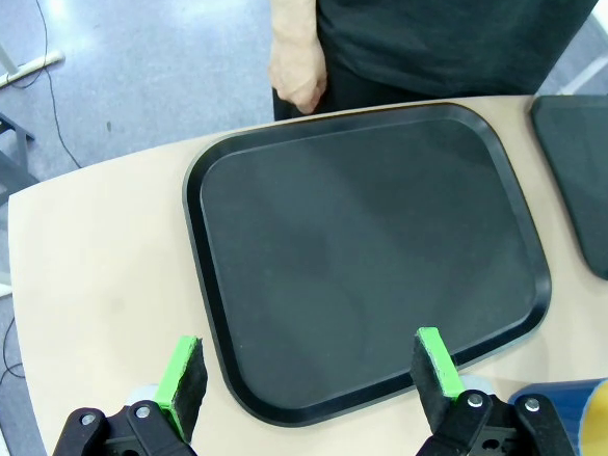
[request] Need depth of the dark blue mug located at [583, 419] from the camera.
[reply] 208 mm
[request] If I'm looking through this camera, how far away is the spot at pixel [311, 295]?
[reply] 323 mm
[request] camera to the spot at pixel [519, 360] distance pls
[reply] 333 mm
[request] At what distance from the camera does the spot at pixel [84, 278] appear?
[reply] 302 mm
